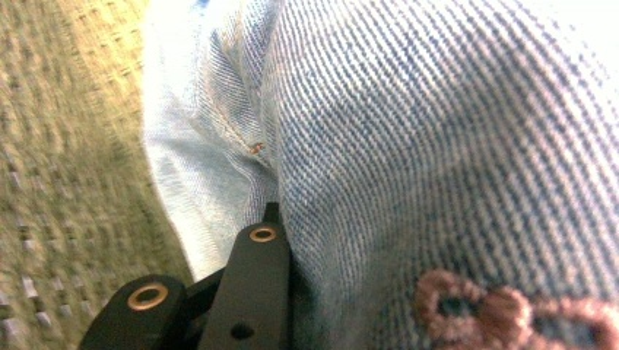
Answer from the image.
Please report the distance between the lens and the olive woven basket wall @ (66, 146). ~15.6 cm.
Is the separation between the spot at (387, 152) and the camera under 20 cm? Yes.
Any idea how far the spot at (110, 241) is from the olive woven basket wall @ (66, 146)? ~5.2 cm.
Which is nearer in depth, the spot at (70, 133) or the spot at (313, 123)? The spot at (313, 123).
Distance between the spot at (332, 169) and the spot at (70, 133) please ~15.9 cm.
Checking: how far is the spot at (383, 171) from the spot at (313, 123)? ~2.0 cm.
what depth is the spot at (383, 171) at ~6.6 cm.
